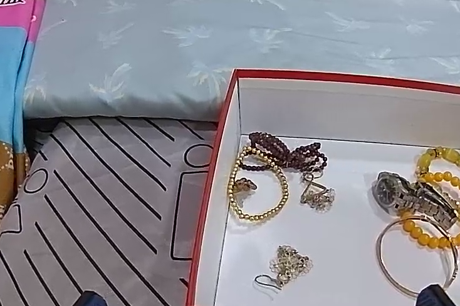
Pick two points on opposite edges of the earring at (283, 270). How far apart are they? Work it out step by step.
True size ≈ 2.9 cm
Edge pixels: (271, 287), (298, 252)
Size in pixels = √((298 - 271)² + (287 - 252)²) = 44 px
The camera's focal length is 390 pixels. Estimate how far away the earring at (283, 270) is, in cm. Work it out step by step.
Depth = focal length × true size / size in pixels = 390 × 2.9 / 44 = 25.7 cm
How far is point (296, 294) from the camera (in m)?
0.229
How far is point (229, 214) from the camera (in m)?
0.267
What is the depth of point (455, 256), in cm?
24.1
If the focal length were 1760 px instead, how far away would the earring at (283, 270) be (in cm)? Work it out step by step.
Depth = focal length × true size / size in pixels = 1760 × 2.9 / 44 = 116.0 cm
